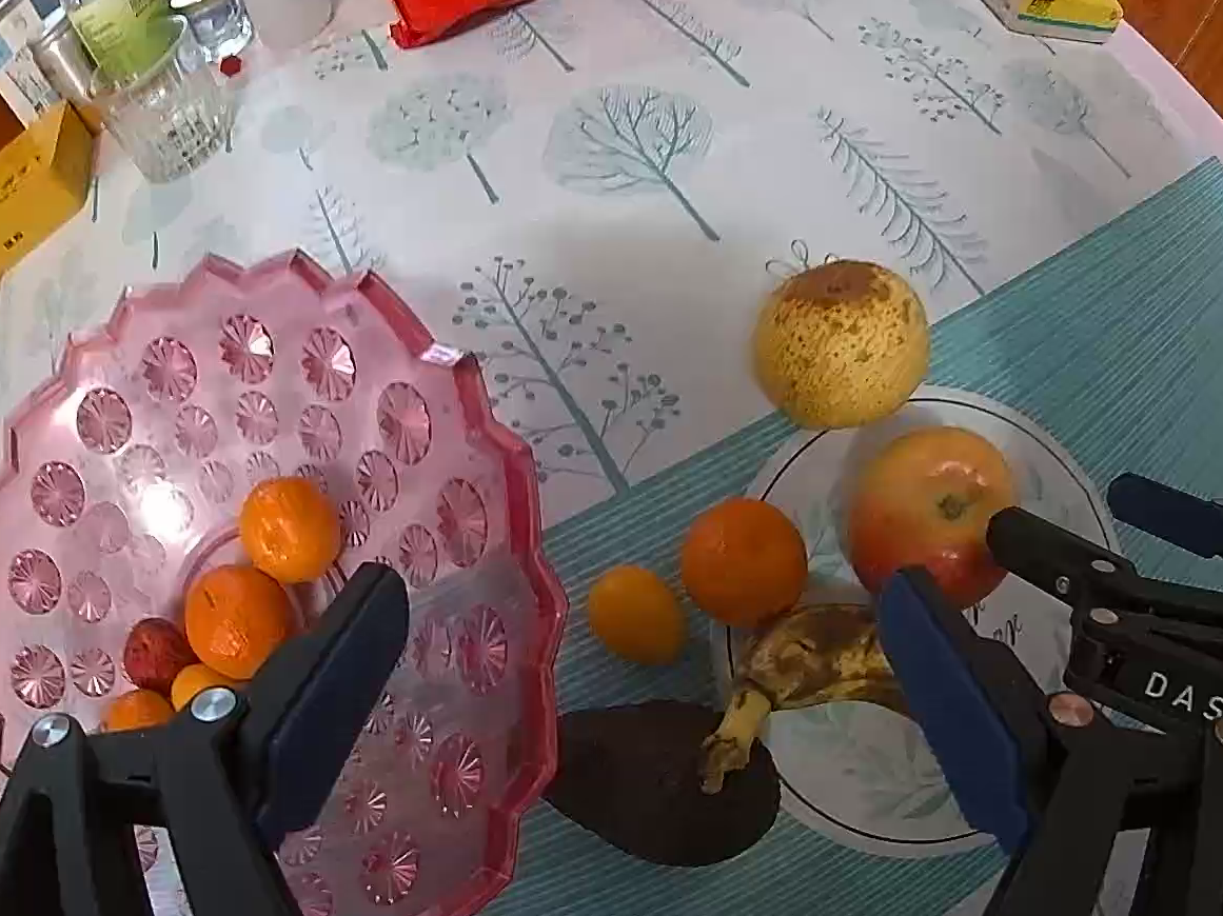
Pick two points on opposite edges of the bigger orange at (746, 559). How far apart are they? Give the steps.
True span ≈ 4.4 cm
Opposite edges: (689, 596), (797, 528)
Span in the image = √((797 − 689)² + (596 − 528)²) = 128 px
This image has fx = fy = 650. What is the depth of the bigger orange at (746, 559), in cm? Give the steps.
Depth = focal length × true span / span in the image = 650 × 4.4 / 128 = 22.3 cm
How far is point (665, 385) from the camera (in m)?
0.276
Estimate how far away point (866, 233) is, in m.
0.312
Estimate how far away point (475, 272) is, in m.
0.298
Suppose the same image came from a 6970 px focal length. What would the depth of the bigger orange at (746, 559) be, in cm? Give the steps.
Depth = focal length × true span / span in the image = 6970 × 4.4 / 128 = 239.6 cm
